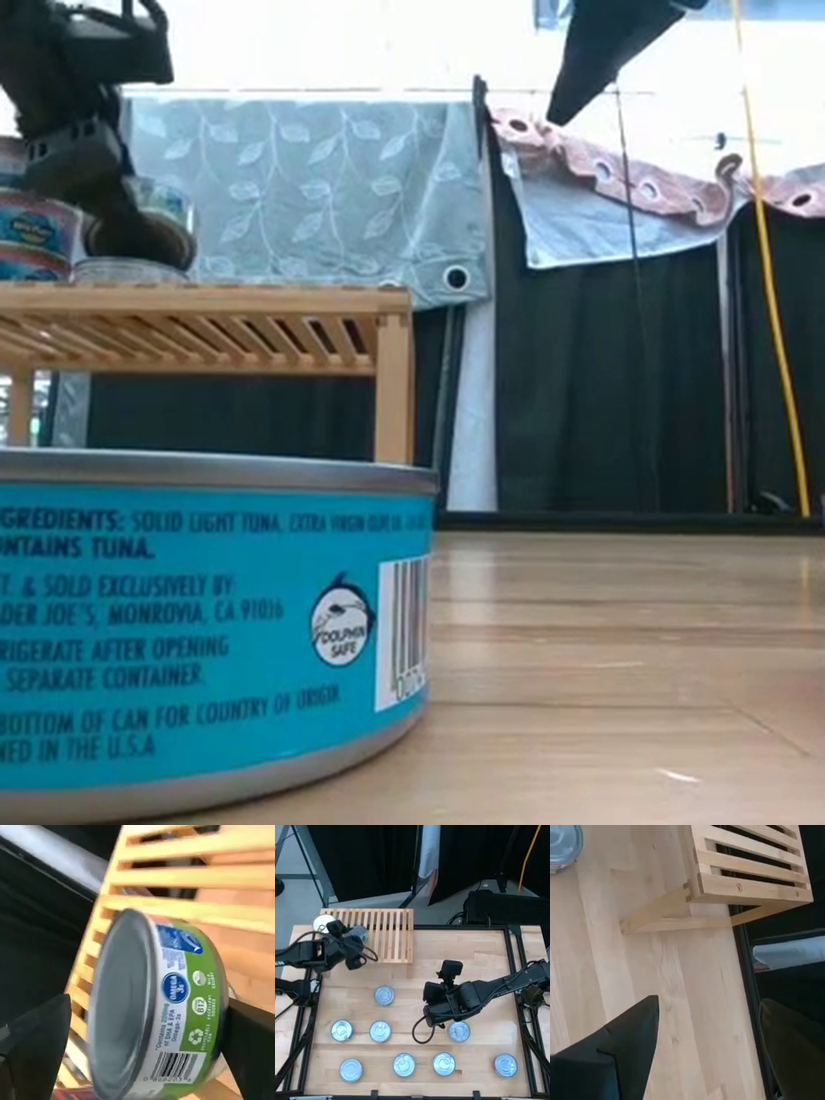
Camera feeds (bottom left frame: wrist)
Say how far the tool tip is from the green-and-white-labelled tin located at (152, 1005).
2.3 centimeters

